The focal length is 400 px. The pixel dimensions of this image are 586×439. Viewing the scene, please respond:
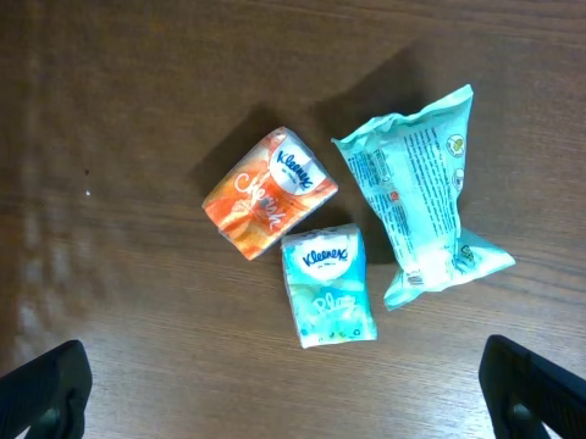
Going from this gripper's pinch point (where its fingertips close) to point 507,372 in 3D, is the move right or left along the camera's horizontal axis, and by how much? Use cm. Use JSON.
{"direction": "right", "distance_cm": 4.8}

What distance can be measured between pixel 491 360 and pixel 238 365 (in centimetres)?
24.2

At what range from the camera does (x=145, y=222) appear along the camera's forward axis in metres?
0.287

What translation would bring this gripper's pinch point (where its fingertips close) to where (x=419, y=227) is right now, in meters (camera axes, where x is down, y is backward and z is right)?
(-0.030, -0.125, 0.072)

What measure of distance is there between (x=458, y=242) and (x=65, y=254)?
0.905 feet

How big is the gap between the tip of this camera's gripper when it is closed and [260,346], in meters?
0.214

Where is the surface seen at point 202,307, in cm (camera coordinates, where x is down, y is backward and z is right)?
(6.6, -29.6, -6.8)

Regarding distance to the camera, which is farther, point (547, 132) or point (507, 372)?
point (547, 132)

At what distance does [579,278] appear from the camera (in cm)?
27.3

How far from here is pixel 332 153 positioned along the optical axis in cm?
26.9

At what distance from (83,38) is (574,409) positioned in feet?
1.037

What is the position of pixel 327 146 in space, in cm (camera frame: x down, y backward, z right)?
(-4.9, -26.8, 2.3)

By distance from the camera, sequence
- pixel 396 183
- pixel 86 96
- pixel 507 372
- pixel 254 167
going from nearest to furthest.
pixel 507 372, pixel 396 183, pixel 254 167, pixel 86 96

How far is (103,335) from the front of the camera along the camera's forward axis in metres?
0.306

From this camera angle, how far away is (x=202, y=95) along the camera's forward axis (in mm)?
268

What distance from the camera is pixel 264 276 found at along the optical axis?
0.946 feet

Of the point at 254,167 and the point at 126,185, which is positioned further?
the point at 126,185

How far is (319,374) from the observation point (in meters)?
0.300

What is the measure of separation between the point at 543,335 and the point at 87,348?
0.343 metres

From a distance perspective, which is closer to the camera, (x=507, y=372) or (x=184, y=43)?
(x=507, y=372)

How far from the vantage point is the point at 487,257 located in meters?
0.233

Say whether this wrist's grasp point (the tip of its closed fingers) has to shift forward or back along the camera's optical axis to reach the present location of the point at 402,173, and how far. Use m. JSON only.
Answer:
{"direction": "forward", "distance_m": 0.120}

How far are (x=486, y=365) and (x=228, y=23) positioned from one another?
0.247m

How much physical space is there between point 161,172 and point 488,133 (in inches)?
8.78

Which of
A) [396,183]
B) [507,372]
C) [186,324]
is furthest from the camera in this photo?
[186,324]

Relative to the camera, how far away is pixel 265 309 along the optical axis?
0.293 metres

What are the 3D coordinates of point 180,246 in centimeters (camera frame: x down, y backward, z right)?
(2.0, -28.8, -8.2)
